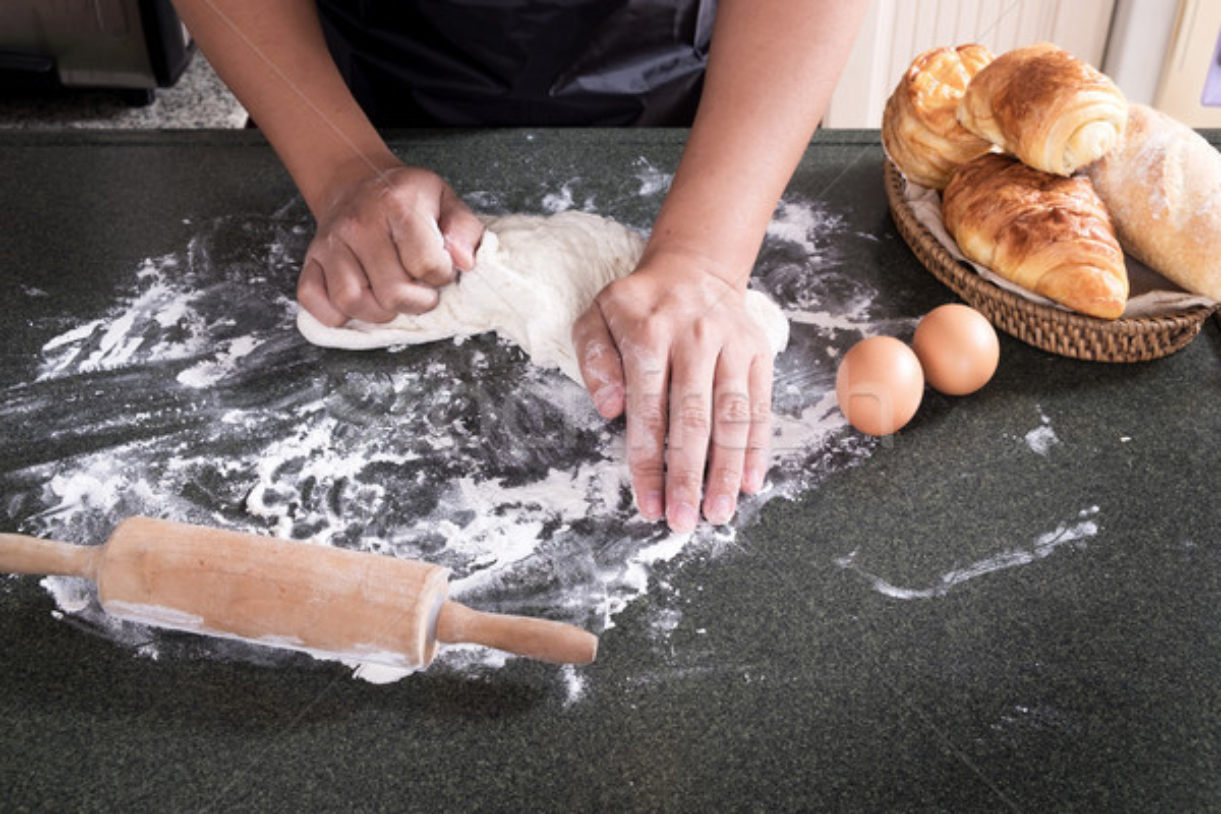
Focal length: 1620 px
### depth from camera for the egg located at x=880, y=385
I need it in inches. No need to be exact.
38 in from the camera.

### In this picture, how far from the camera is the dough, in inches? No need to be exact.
That's 41 in.

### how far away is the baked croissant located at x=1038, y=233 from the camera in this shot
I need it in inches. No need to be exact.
Estimated at 39 in.

